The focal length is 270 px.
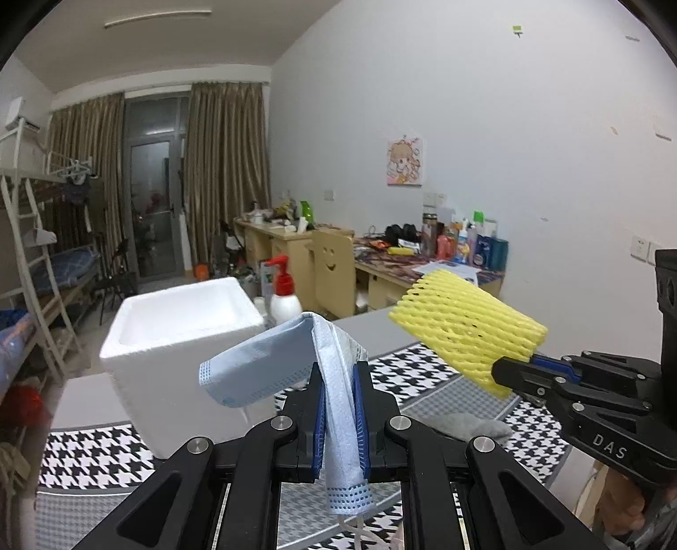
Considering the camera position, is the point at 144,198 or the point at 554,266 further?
the point at 144,198

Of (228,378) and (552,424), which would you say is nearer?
(228,378)

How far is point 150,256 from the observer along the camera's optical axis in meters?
3.161

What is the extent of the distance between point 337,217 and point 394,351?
1942 mm

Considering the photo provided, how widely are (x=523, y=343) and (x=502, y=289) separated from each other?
1.228 metres

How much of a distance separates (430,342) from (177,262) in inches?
155.62

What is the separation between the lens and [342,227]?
7.518 ft

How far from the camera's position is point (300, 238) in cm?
191.7

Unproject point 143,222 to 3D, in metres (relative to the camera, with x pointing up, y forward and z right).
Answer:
(0.773, 3.008, -2.653)

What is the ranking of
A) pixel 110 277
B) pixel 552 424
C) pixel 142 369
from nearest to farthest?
pixel 142 369 → pixel 552 424 → pixel 110 277

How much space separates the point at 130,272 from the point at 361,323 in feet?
10.458

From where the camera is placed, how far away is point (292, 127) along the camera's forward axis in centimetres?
284.3

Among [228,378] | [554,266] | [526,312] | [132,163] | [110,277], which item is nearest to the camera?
[228,378]

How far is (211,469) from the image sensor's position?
0.055 metres

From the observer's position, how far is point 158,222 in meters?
3.128

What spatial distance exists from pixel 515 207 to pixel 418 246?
55.1 cm

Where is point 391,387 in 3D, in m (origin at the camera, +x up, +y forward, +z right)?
(-0.176, 0.400, 0.084)

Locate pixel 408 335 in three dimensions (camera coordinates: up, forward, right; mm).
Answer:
(-127, 560, 150)

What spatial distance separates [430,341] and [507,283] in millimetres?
1209

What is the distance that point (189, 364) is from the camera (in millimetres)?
225

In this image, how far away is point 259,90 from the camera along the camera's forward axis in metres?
3.220

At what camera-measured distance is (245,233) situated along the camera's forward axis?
298.2 cm
